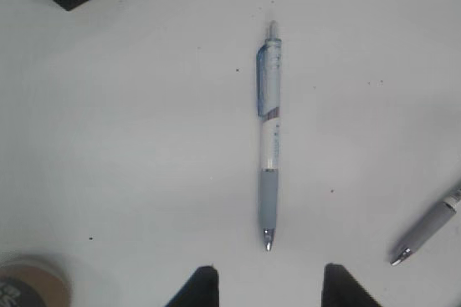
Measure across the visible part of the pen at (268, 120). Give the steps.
Actual size ≈ 14.7 cm
Opposite edges: (268, 29), (268, 250)
Size in pixels = 250 - 29 = 221 px
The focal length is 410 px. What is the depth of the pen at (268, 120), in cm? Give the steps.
Distance = focal length · actual size / size in pixels = 410 · 14.7 / 221 = 27.3 cm
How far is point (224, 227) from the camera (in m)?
0.282
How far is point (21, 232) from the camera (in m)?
0.277
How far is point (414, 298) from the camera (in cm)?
29.4
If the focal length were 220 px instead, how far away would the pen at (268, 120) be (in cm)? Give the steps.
Distance = focal length · actual size / size in pixels = 220 · 14.7 / 221 = 14.6 cm
